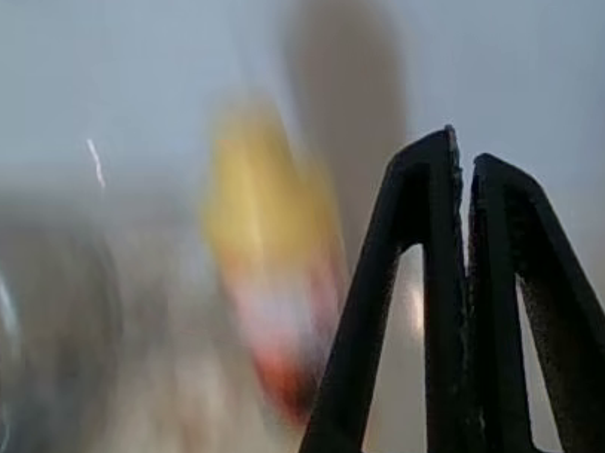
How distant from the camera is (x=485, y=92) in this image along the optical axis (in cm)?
48.7

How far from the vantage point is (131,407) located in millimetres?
548

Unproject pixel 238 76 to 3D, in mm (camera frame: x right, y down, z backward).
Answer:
(-31, -75, -488)

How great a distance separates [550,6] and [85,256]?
31.1 cm

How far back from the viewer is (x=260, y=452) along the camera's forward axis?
0.525 m

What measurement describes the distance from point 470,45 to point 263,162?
152mm

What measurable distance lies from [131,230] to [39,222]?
0.053m

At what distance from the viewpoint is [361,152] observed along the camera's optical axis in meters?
0.523

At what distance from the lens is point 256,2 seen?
452 mm

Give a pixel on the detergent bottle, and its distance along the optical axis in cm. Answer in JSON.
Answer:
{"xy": [277, 259], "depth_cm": 37.9}

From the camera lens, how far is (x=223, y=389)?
54.2 cm

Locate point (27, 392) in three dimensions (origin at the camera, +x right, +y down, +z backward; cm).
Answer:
(-15.4, 9.4, -55.7)

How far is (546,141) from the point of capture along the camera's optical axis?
0.512m

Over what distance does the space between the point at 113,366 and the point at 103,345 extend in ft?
0.049

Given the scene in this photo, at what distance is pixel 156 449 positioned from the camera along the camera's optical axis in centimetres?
53.3
